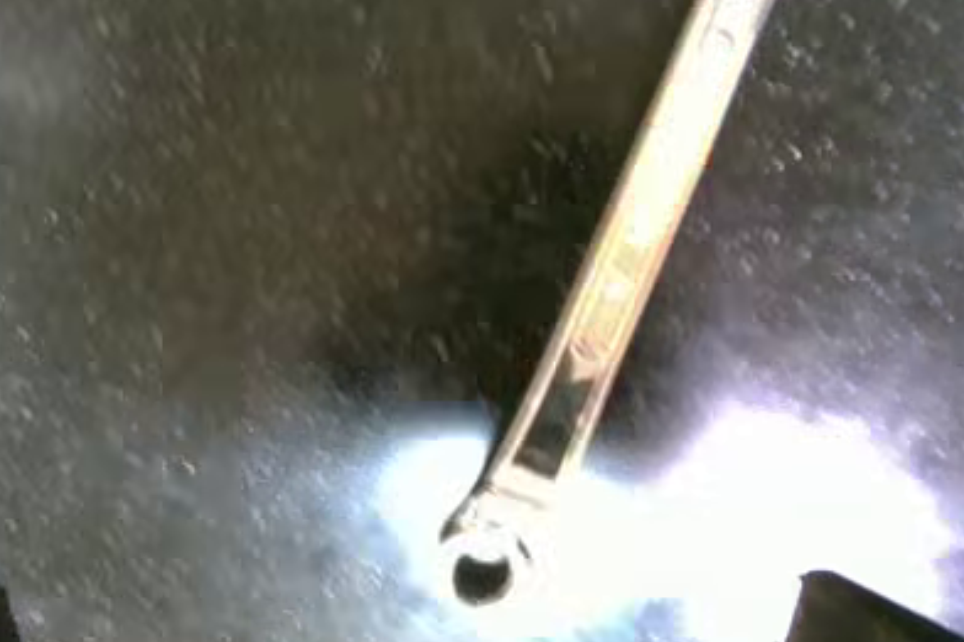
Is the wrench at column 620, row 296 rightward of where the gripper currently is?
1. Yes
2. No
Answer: 1
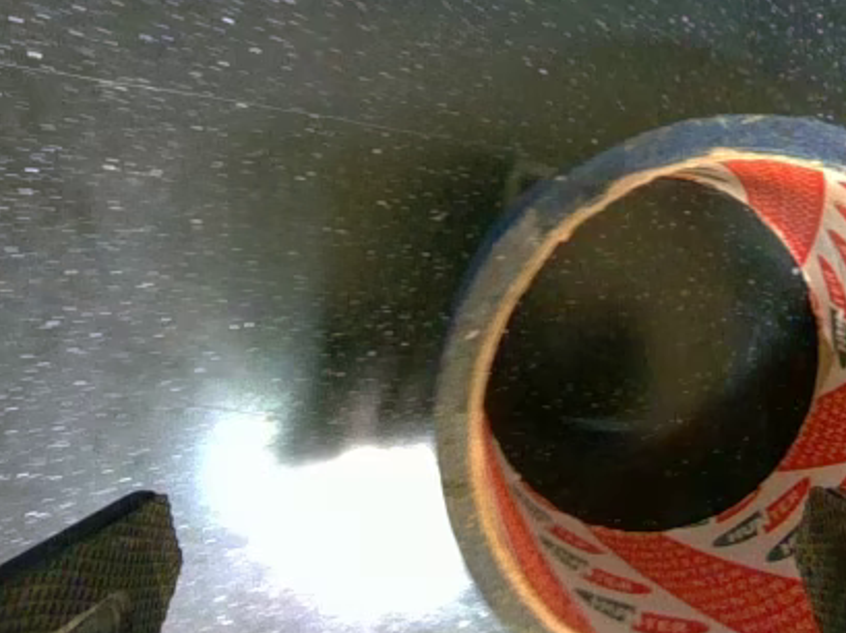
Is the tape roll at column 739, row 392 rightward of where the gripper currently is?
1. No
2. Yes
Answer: 2
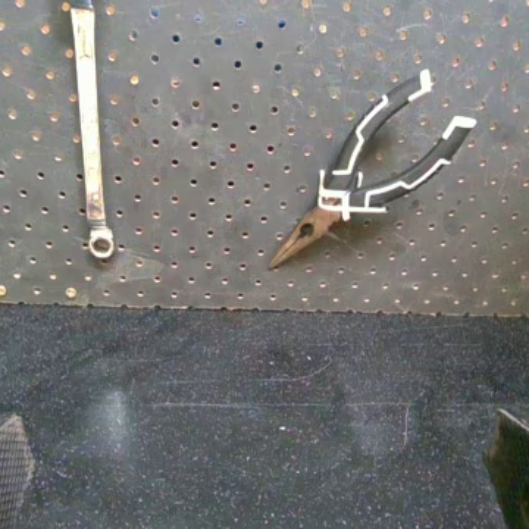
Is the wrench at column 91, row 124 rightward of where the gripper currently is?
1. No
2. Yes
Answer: 1
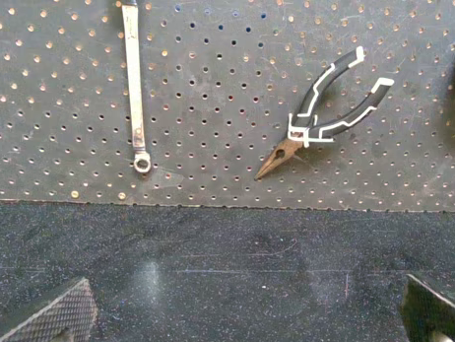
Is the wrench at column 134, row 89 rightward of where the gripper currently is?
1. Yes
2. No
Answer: 2
